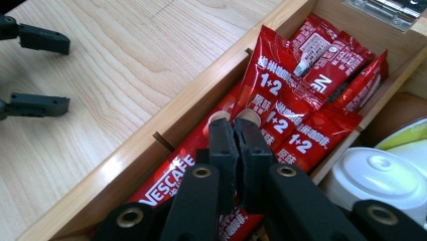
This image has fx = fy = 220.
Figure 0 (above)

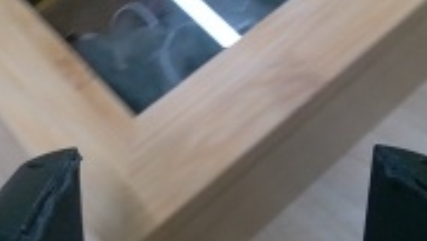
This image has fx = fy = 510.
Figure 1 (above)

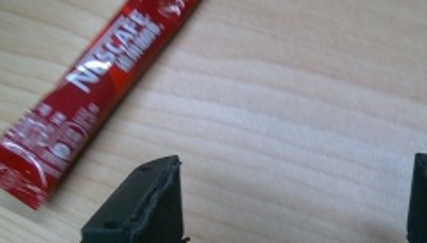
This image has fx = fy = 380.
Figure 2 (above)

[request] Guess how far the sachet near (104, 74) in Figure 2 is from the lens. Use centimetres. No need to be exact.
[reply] It's 15 centimeters away.
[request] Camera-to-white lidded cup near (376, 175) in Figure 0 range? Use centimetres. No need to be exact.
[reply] Close to 9 centimeters.
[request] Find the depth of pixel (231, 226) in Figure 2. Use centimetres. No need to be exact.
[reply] The depth is 12 centimeters.
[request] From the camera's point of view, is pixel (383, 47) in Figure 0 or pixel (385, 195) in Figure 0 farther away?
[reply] Pixel (383, 47) in Figure 0 is the more distant one.
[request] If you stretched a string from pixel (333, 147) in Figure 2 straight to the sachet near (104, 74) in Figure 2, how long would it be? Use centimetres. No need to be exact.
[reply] Best guess: 9 centimeters.
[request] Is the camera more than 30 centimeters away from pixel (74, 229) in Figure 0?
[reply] Nope.
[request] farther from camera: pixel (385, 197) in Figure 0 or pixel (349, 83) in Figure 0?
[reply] Farther: pixel (349, 83) in Figure 0
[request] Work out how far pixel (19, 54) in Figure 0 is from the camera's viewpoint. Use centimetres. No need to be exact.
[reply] Looks like 25 centimeters.
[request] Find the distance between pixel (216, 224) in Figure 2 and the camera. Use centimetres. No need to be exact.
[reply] Its depth is about 12 centimeters.
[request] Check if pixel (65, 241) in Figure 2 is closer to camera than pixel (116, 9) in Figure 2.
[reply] Yep.
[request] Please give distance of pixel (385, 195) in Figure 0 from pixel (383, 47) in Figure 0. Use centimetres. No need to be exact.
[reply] They're about 9 centimeters apart.
